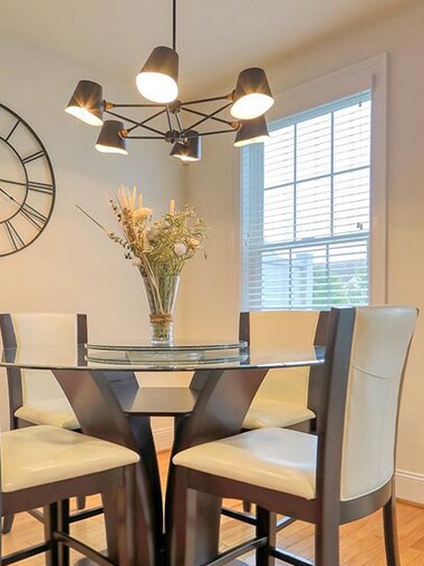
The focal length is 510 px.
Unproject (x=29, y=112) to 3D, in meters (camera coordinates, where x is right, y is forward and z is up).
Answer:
(-1.10, 3.10, 1.02)

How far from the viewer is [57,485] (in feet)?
4.26

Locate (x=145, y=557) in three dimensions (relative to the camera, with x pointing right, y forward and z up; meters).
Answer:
(-0.22, 1.59, -0.92)

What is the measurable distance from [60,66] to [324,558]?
316cm

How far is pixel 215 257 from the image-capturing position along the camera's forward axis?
379 cm

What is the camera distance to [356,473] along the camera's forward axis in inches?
50.2

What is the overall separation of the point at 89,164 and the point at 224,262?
1153mm

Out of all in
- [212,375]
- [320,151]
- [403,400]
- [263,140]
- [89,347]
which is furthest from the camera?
[320,151]

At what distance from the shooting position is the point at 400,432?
9.15ft

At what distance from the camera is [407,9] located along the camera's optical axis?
3.00m

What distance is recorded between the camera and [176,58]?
1.86 metres

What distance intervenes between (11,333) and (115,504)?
4.07ft

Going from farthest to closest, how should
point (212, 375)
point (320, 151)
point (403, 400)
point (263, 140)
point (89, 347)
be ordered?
point (320, 151) → point (403, 400) → point (263, 140) → point (89, 347) → point (212, 375)

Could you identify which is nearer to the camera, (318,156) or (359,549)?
(359,549)

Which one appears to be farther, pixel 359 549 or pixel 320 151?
pixel 320 151

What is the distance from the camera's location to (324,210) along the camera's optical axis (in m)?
3.27

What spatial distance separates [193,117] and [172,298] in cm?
242

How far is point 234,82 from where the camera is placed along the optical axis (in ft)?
12.4

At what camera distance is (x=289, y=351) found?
6.85 ft

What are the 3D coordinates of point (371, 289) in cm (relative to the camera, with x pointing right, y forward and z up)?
(89, 300, -5)

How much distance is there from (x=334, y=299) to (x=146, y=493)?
75.0 inches

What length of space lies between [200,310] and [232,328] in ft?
1.12

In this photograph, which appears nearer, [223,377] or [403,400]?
[223,377]
